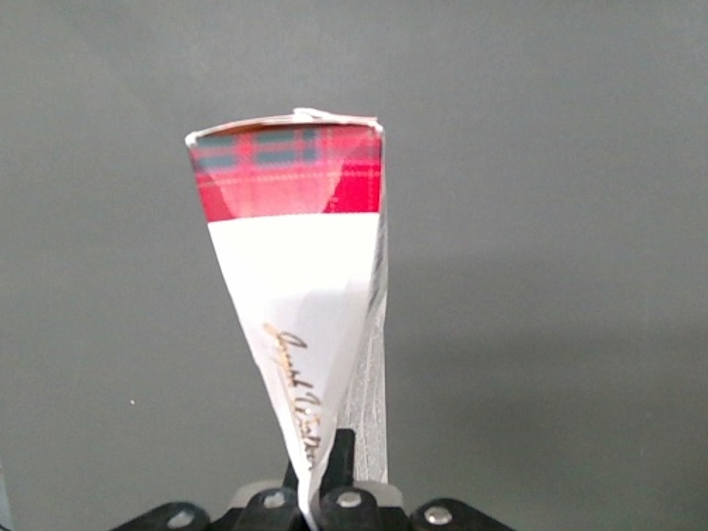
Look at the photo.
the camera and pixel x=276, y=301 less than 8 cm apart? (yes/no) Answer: no
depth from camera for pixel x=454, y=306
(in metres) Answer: approximately 0.602 m
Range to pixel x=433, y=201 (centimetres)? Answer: approximately 58.6 cm
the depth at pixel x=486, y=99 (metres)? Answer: approximately 0.566 m
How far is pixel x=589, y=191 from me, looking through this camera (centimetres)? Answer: approximately 57.4 cm
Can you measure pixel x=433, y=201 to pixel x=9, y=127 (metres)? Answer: approximately 0.470 m
